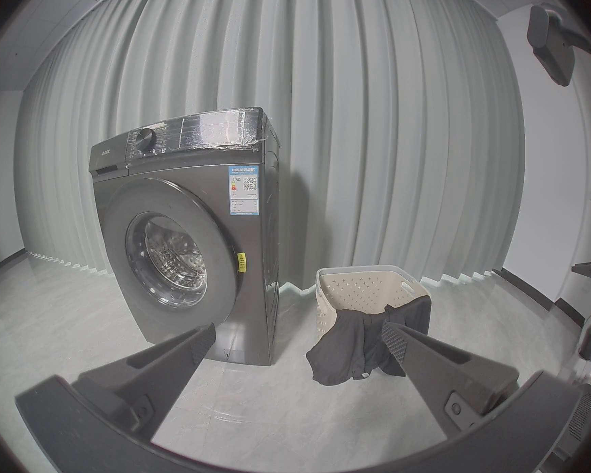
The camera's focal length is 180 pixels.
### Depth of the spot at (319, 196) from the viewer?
Maybe 36.3 inches.

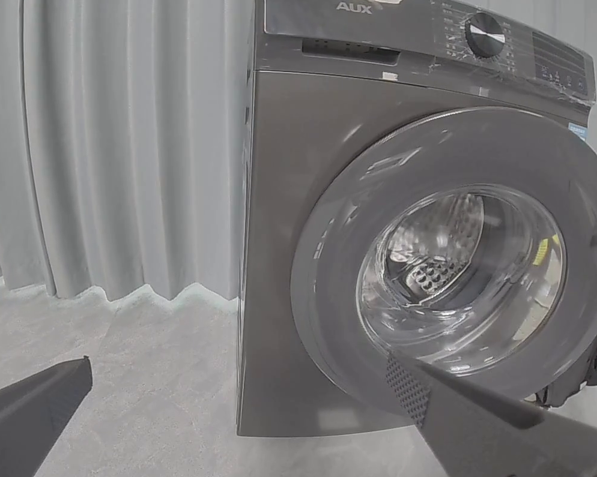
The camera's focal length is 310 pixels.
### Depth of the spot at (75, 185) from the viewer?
Maybe 32.0 inches.

